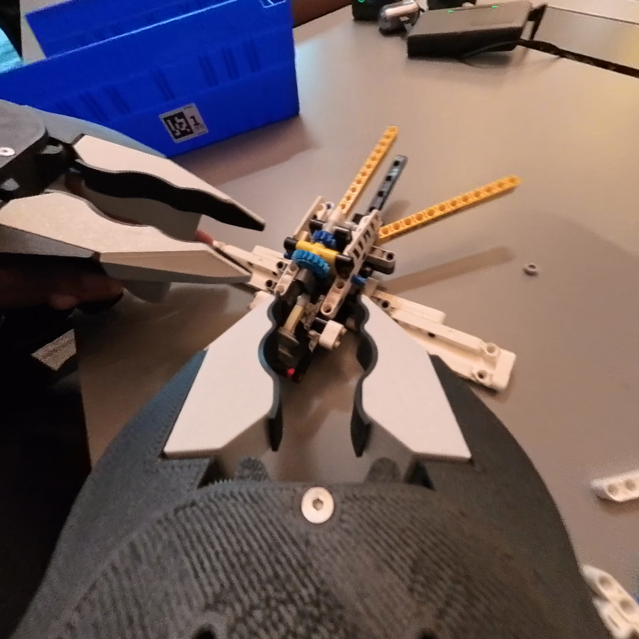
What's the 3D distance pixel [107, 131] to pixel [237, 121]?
20.6 cm

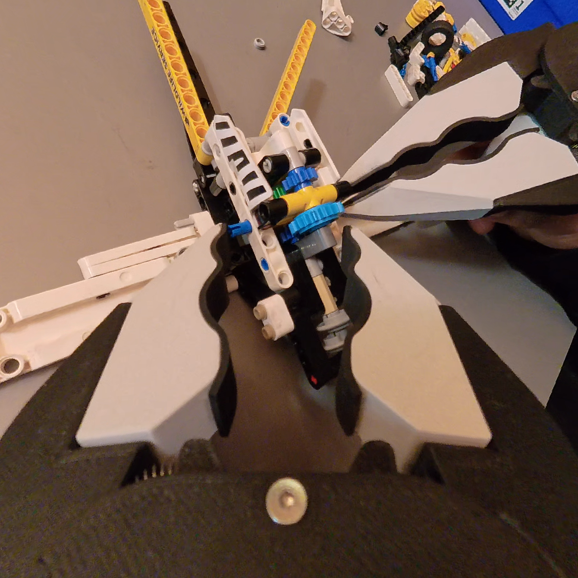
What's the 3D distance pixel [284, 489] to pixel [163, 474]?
2.7 cm

